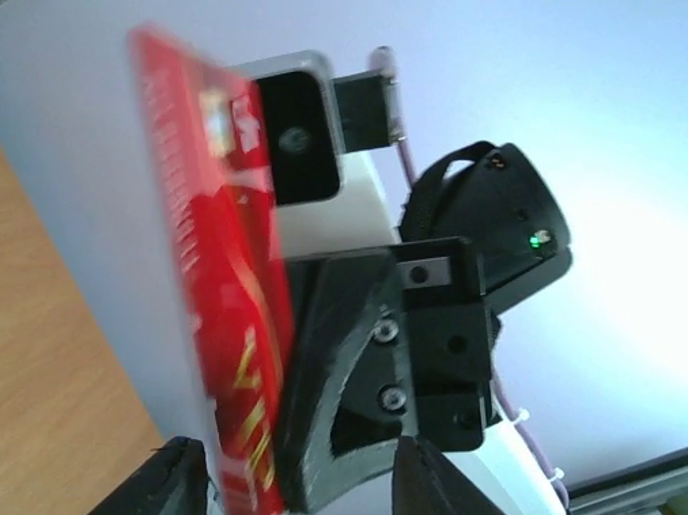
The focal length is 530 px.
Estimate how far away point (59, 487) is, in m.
0.57
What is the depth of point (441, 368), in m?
0.17
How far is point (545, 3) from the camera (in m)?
0.64
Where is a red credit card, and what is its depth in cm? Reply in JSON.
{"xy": [201, 109], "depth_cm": 8.3}
